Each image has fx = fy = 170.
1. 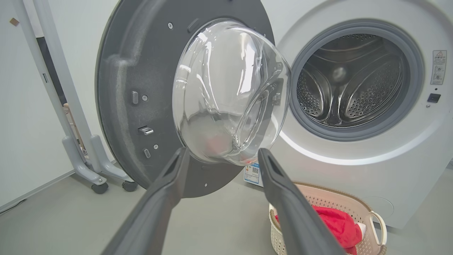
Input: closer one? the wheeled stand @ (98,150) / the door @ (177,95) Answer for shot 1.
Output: the door
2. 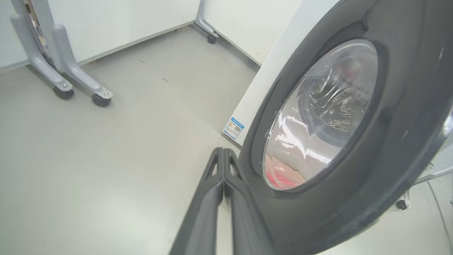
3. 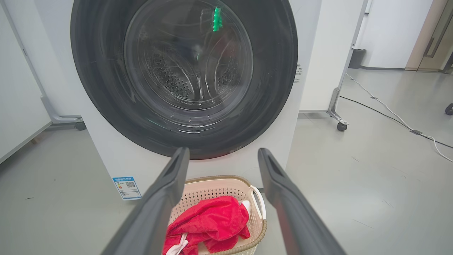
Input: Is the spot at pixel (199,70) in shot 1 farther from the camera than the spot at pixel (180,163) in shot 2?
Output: no
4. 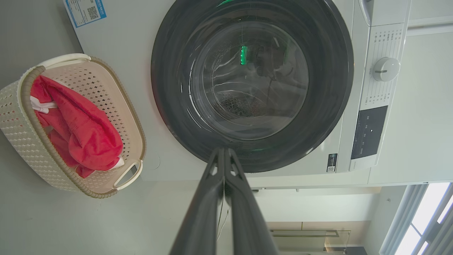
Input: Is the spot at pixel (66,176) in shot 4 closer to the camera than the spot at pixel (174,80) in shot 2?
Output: yes
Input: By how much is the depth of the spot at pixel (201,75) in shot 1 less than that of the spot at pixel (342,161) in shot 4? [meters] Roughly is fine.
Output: 0.23 m
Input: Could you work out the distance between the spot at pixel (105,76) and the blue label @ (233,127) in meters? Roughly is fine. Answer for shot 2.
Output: approximately 0.61 m
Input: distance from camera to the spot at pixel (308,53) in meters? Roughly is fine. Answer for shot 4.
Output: approximately 0.39 m
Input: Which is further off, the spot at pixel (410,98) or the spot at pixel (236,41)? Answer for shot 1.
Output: the spot at pixel (410,98)
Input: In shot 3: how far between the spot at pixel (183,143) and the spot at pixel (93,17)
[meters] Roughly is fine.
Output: approximately 0.32 m
